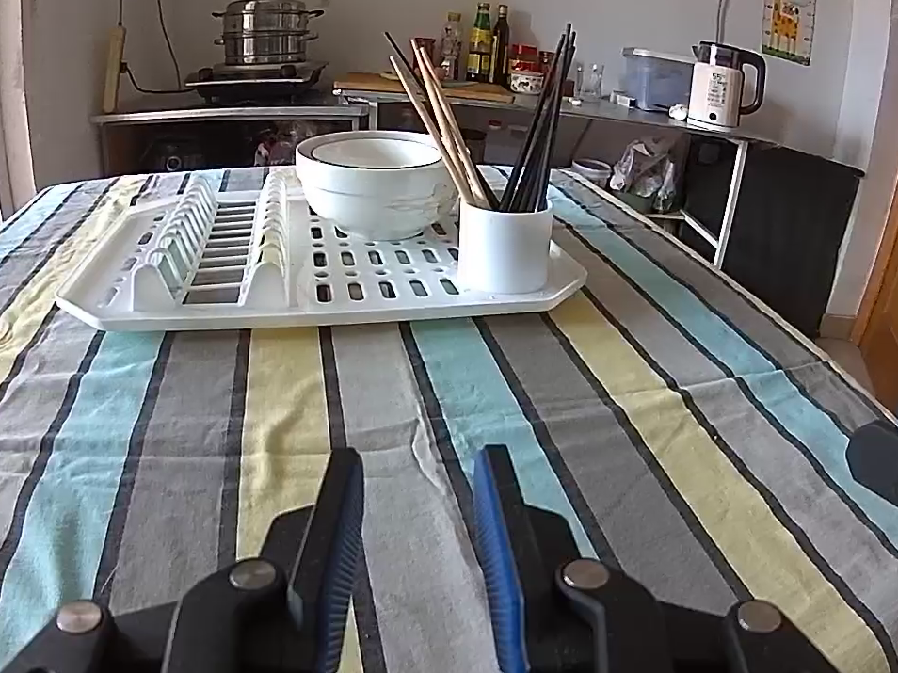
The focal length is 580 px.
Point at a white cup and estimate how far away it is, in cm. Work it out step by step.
Position in the image: (505, 250)
Edges: (459, 246), (549, 253)
Size in pixels = √((549 - 459)² + (253 - 246)²) = 90 px
Real size ≈ 6.5 cm
Distance from the camera = focal length × real size / size in pixels = 580 × 6.5 / 90 = 41.9 cm
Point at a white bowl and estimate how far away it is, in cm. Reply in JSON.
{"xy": [378, 183], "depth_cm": 44.4}
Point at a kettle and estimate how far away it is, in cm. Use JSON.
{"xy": [718, 81], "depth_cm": 127.2}
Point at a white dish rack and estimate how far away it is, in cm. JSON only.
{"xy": [200, 259], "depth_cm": 45.2}
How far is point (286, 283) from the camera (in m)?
0.402
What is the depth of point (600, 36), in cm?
162.7
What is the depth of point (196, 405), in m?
0.293
